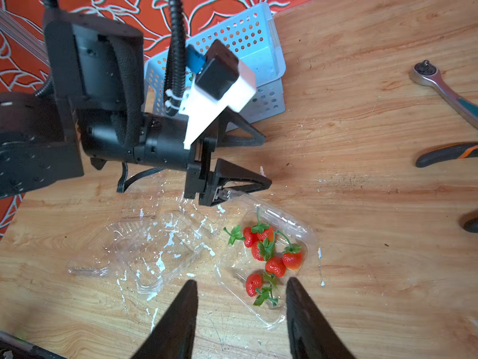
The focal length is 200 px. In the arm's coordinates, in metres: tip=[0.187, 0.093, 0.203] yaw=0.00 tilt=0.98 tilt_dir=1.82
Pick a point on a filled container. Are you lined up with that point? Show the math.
Filled container: at (267, 324)
Spot straight below the gripper: (296, 288)
Offset right in the image ~ -0.039 m
Offset up in the image ~ -0.039 m
Image right, in the arm's axes = (cos(yaw), sin(yaw)) = (cos(0.00), sin(0.00)) = (1.000, 0.000)
Image up, in the arm's axes = (-sin(yaw), cos(yaw)) = (0.000, 1.000)
Move = offset right * image right + offset up * image up = -0.039 * (1.000, 0.000) + (-0.039) * (0.000, 1.000) = (-0.039, -0.039) m
Target = tip + move = (0.187, 0.093) + (-0.039, -0.039) = (0.148, 0.054) m
Distance to move = sqrt((-0.039)**2 + (-0.039)**2) = 0.055 m
Lined up (within 0.02 m)? 0.055 >= 0.02, so no
